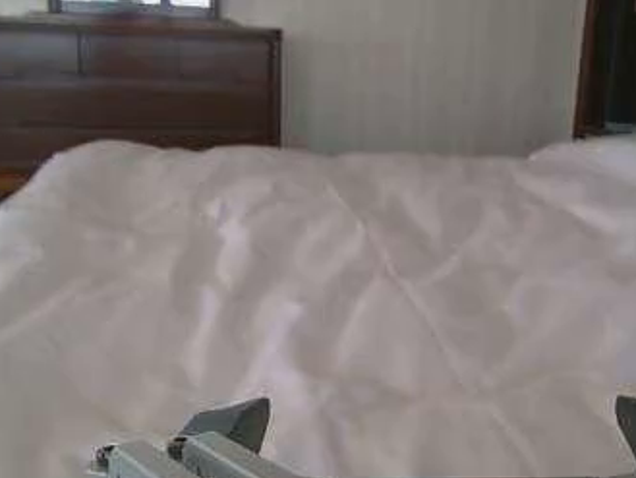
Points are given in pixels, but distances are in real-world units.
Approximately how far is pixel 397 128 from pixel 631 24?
1.248 metres

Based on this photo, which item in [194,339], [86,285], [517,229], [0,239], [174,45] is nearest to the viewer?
[194,339]

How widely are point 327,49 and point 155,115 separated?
947 mm

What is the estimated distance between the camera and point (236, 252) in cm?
90.3

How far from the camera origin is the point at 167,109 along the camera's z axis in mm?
3070

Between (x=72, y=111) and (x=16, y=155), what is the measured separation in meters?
0.276

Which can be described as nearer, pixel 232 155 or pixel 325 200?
pixel 325 200

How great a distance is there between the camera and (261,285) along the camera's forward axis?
79.9cm

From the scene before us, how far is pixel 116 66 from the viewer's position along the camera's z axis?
9.866 ft

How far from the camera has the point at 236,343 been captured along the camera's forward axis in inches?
26.23

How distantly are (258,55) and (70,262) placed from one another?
2.366 meters

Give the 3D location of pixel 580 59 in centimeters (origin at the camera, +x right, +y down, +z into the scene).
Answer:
(133.7, -91.6, 376.1)

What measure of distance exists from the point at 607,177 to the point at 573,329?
0.860 meters

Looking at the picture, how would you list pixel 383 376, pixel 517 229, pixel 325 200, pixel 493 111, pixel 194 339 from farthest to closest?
pixel 493 111
pixel 325 200
pixel 517 229
pixel 194 339
pixel 383 376

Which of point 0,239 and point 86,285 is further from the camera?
point 0,239

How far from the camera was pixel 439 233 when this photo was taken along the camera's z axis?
1.026 meters

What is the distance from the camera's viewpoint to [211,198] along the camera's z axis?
121.7 centimetres

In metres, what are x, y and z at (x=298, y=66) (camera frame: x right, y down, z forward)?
(-0.083, -0.802, 3.596)

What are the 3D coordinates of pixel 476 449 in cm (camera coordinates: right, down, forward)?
(10.2, 13.6, 48.4)

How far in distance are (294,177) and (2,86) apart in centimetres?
205.3

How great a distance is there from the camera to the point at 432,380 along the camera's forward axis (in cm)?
59.3

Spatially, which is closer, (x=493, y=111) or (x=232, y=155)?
(x=232, y=155)

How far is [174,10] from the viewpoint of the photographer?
343.4 cm
